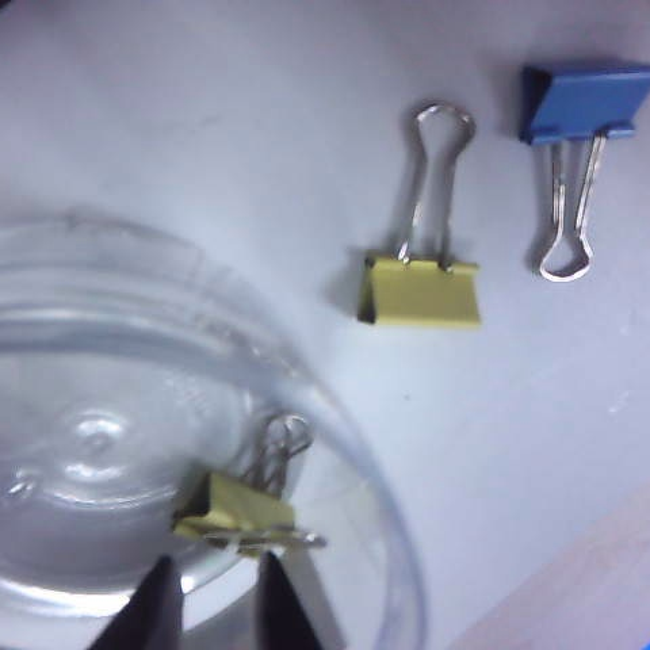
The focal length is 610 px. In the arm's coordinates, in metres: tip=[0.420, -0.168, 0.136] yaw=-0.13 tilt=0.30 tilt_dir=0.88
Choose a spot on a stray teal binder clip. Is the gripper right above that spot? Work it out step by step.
Stray teal binder clip: at (573, 100)
Spot straight below the gripper: (207, 431)
Error right in the image ≈ 0.076 m
Error up in the image ≈ 0.076 m
Image right, in the arm's axes = (cos(yaw), sin(yaw)) = (cos(-0.13), sin(-0.13)) = (0.992, -0.130)
Image up, in the arm's axes = (-sin(yaw), cos(yaw)) = (0.130, 0.992)
Move = error right * image right + error up * image up = 0.076 * (0.992, -0.130) + 0.076 * (0.130, 0.992) = (0.085, 0.066) m
New position = tip + move = (0.420, -0.168) + (0.085, 0.066) = (0.505, -0.102) m
Distance to move = sqrt(0.085^2 + 0.066^2) = 0.108 m
Lined up (within 0.02 m)? 0.108 >= 0.02, so no
